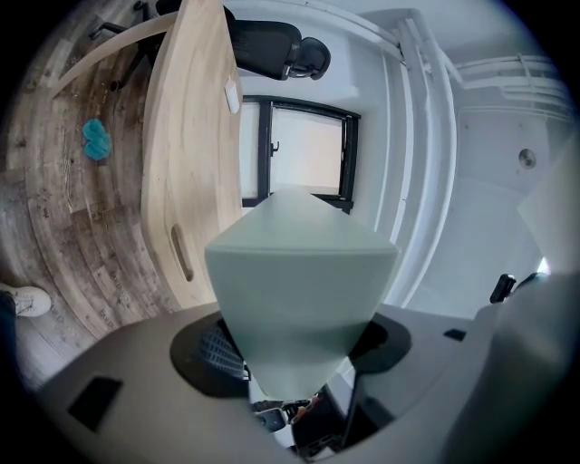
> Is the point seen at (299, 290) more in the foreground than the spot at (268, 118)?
yes
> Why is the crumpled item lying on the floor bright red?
The crumpled item on the floor is not red; it is teal blue.
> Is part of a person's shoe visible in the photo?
Yes, at the left edge.
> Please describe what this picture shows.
A sideways fisheye view of a room shows a pale green object in front of the gripper, with a light wooden surface, a dark chair, a black-framed window or door, and a wood-look floor behind it.
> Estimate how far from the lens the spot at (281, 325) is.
64 millimetres
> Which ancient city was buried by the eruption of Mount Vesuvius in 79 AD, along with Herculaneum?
The city of Pompeii was buried by that eruption.
